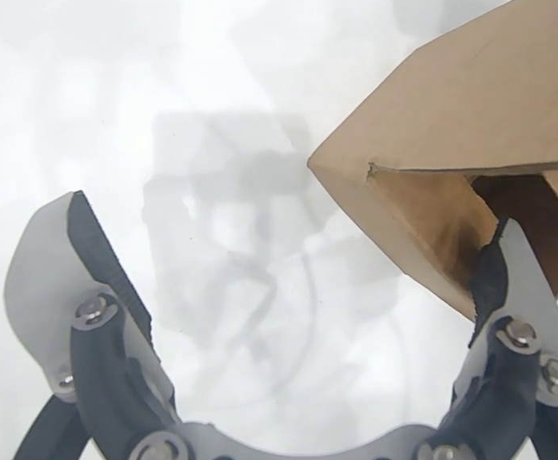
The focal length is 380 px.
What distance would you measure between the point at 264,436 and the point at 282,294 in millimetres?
76

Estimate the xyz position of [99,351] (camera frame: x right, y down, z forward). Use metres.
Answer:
(-0.034, 0.023, 0.075)

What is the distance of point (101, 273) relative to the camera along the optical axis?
9.0cm

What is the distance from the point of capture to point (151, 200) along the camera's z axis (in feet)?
0.556

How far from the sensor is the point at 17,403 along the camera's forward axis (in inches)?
7.01

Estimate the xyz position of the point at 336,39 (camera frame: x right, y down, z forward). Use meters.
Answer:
(0.026, -0.087, 0.167)

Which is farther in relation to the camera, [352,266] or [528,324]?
[352,266]

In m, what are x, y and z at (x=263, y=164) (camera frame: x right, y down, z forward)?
(-0.007, -0.029, 0.173)

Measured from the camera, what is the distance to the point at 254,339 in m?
0.188

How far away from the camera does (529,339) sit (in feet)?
0.245

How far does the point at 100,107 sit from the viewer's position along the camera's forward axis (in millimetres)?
160

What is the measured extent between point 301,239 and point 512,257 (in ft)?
0.329

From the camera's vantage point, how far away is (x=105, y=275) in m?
0.092

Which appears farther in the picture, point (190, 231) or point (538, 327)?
point (190, 231)

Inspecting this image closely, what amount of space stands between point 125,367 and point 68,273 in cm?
2.4

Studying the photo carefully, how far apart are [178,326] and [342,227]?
0.089 metres

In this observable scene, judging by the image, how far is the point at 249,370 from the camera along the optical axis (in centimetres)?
19.1

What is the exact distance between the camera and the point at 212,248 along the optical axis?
17.7 centimetres

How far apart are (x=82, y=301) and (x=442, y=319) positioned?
0.587ft

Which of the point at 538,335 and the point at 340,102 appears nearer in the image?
the point at 538,335

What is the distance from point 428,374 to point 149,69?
0.206 m
